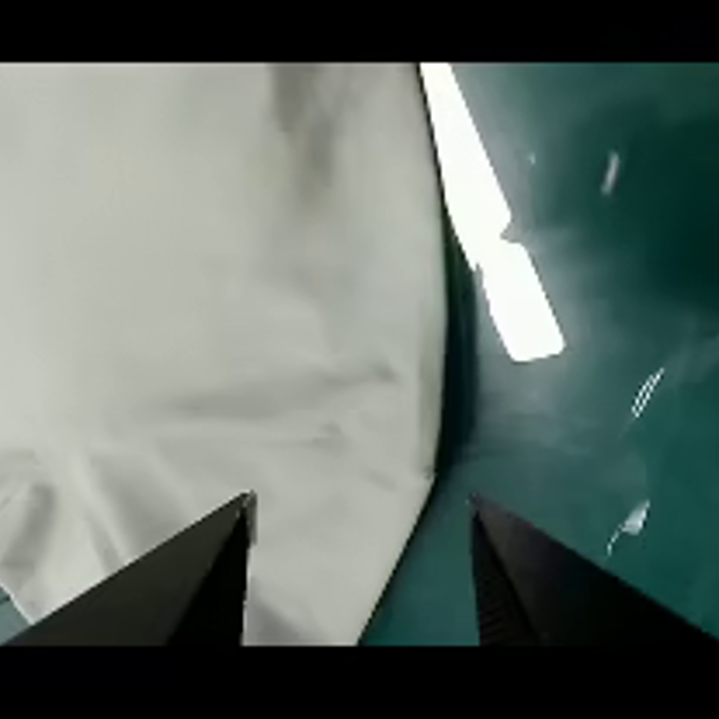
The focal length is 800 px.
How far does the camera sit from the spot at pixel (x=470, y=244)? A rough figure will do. Maybe 23 centimeters.
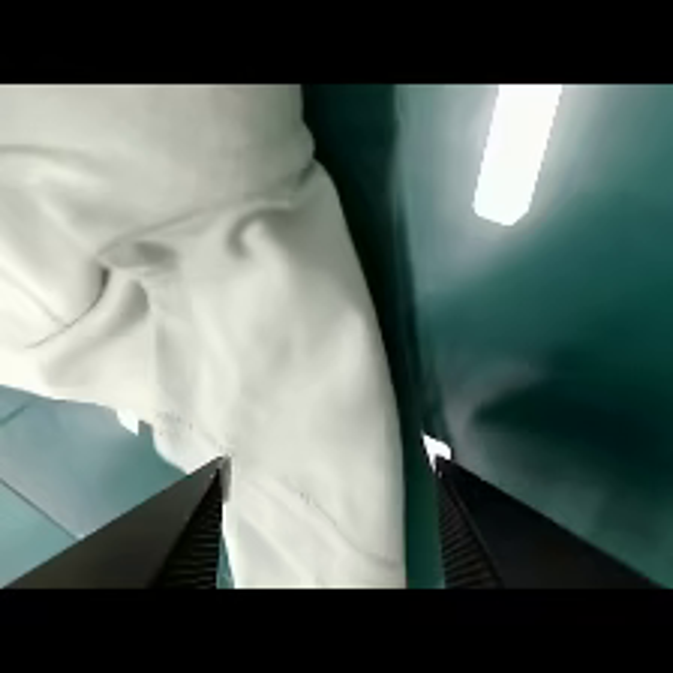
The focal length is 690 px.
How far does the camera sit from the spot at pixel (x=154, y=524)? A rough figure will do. Maybe 13 centimeters.
